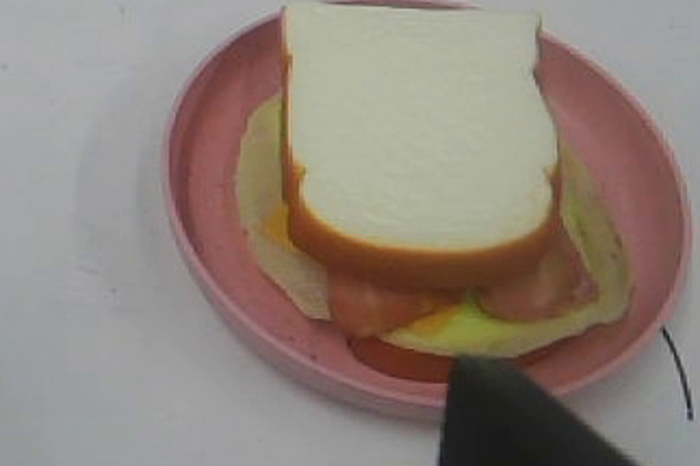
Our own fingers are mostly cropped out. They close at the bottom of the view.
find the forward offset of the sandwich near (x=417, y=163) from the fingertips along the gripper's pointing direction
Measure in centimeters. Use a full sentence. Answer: Along where the gripper points, the separation between its tips and the sandwich near (x=417, y=163) is 26.9 centimeters.
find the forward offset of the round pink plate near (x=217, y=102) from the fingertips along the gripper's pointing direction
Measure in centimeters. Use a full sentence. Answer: Along where the gripper points, the separation between its tips and the round pink plate near (x=217, y=102) is 33.3 centimeters.
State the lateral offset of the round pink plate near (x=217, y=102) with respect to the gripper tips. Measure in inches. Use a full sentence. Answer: Measured sideways from the fingers, the position of the round pink plate near (x=217, y=102) is 0.5 inches right.
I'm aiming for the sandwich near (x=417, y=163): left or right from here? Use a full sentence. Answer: Horizontally, the sandwich near (x=417, y=163) is offset from the gripper to the right.
